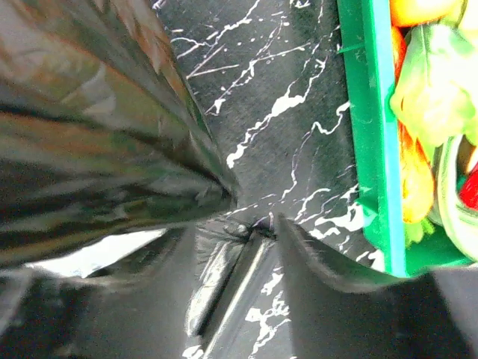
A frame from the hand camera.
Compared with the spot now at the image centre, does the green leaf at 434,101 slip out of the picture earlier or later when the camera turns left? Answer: Earlier.
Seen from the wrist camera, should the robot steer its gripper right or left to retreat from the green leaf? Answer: Left.
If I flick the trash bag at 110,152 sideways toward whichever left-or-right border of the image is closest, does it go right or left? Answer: Left.
